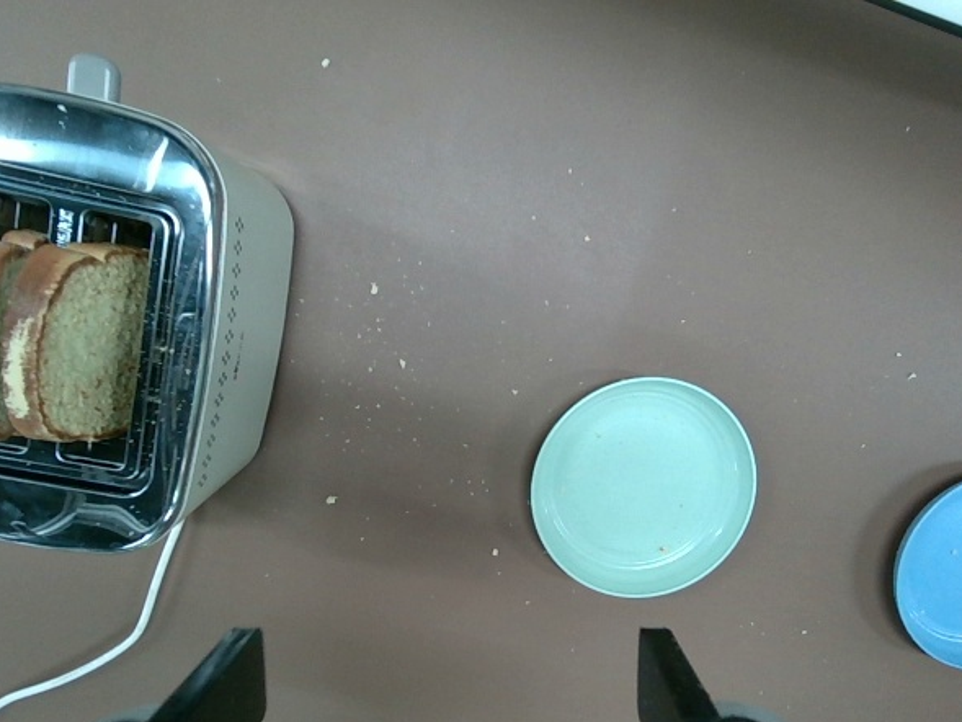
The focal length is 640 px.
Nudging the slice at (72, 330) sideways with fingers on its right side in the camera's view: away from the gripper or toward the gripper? away from the gripper
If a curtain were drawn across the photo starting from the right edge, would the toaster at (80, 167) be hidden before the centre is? no
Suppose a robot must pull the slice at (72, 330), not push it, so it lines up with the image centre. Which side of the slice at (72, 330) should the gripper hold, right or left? right
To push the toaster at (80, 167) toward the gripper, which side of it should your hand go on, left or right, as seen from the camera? left
